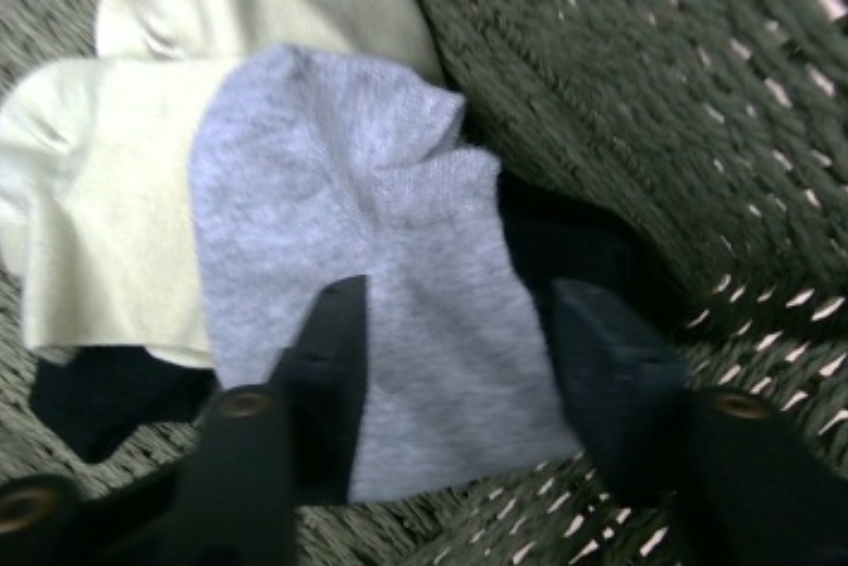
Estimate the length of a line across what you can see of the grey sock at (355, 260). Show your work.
Real span ~ 10.9 cm
Edges: (294, 47), (421, 490)
Span in the image = sqrt((421 - 294)**2 + (490 - 47)**2) = 461 px
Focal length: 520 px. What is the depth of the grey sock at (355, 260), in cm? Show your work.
Distance = focal length * real span / span in the image = 520 * 10.9 / 461 = 12.3 cm
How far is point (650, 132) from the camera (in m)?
0.137
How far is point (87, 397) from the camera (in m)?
0.143
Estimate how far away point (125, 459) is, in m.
0.181
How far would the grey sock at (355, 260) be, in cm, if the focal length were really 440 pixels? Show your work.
Distance = focal length * real span / span in the image = 440 * 10.9 / 461 = 10.4 cm
